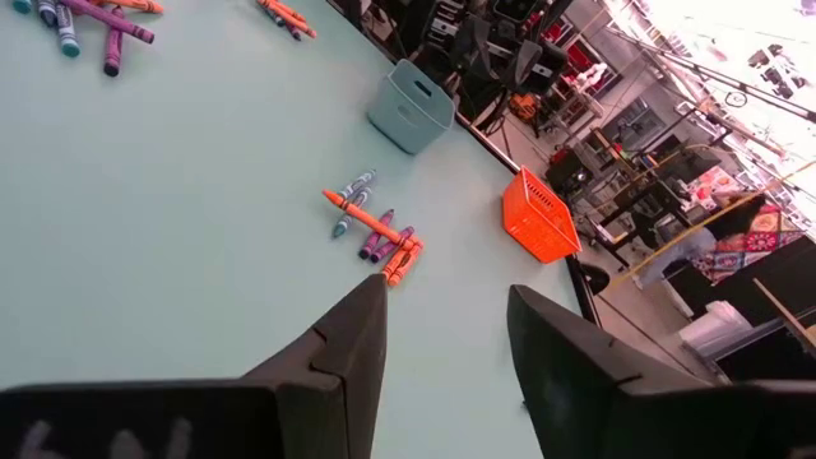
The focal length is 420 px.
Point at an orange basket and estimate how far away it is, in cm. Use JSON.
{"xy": [539, 225], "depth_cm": 58.5}
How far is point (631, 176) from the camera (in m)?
3.870
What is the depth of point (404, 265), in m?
0.350
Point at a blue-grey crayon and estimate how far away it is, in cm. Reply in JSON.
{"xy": [361, 196], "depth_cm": 37.9}
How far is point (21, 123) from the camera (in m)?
0.206
